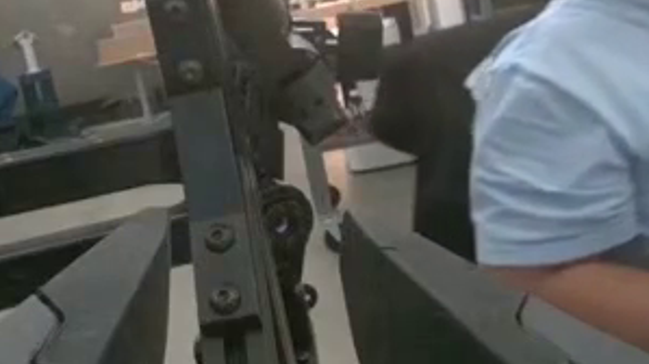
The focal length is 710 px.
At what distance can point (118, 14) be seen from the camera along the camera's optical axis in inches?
180.27

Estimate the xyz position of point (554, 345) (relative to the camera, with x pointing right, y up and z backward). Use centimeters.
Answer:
(2.0, -1.5, -7.0)

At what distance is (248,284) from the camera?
19.9cm

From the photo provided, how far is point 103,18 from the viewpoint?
14.997 feet

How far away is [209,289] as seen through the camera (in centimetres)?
19.8

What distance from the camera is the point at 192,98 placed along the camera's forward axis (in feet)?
0.68

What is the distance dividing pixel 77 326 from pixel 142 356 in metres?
0.02

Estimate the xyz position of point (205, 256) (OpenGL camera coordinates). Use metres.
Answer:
(-0.035, -0.021, -0.201)

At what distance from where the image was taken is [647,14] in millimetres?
715

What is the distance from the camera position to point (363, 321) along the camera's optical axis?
100 mm

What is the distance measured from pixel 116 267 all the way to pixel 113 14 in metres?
4.85

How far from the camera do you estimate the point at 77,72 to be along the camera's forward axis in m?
4.59

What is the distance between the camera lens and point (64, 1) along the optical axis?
452.2cm

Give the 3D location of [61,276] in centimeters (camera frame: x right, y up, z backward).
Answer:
(-2.9, -1.1, -7.5)

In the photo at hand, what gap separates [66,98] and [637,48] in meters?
4.43
